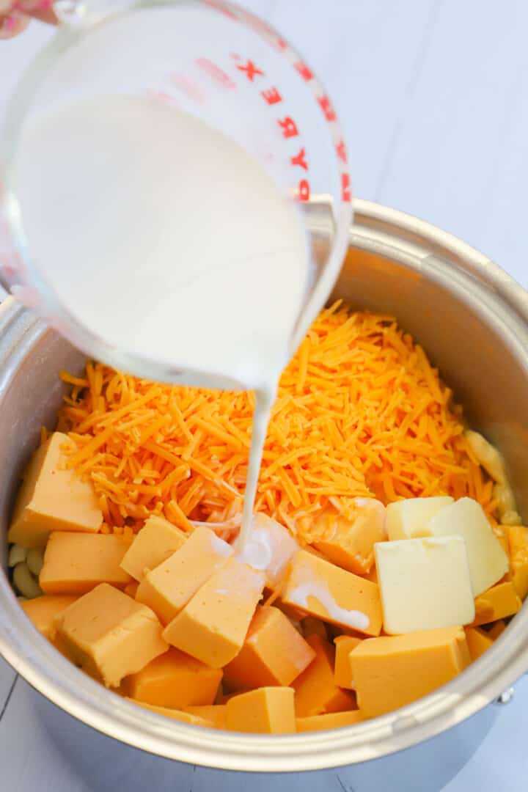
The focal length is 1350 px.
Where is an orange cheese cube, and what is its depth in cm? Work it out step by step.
Location: (405, 666)
Edges: (356, 687), (466, 642)
Span in the image = √((466 − 356)² + (687 − 642)²) = 119 px
True span ≈ 4.0 cm
Depth = focal length × true span / span in the image = 1350 × 4.0 / 119 = 45.4 cm
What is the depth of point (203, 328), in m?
0.423
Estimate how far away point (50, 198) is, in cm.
40.2
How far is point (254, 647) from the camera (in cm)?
47.2
